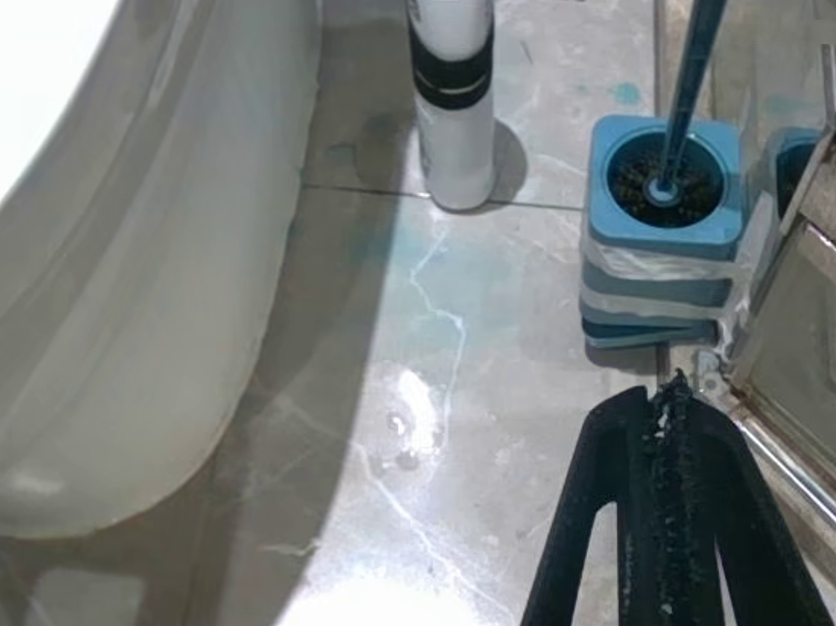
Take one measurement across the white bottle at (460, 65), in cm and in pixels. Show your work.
Physical span ≈ 5.4 cm
Endpoints: (413, 68), (492, 64)
Apparent span = √((492 − 413)² + (68 − 64)²) = 79 px
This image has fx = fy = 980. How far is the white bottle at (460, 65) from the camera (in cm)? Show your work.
Distance = focal length × physical span ÷ apparent span = 980 × 5.4 ÷ 79 = 67.0 cm
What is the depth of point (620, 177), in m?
0.648
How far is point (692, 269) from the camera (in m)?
0.645
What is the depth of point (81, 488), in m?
0.656
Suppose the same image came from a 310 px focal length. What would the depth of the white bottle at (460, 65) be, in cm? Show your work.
Distance = focal length × physical span ÷ apparent span = 310 × 5.4 ÷ 79 = 21.2 cm
